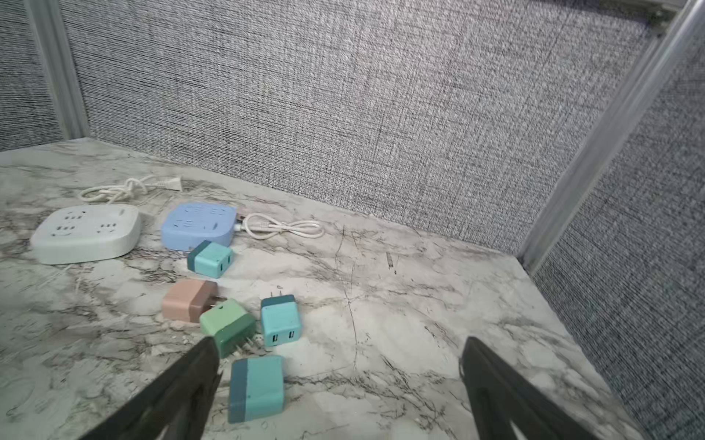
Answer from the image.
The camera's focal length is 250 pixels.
Question: How much lateral travel brings the tool tip in line with the plug at (228, 324) in cm?
Answer: Estimate: 11.6 cm left.

Question: Camera-to-plug at (228, 324) range in cm?
Answer: It's 25.9 cm away.

Question: Give me the side offset to the blue cube socket at (280, 309), measured from the fingertips. (Unit: cm)
Answer: 6.9 cm left or so.

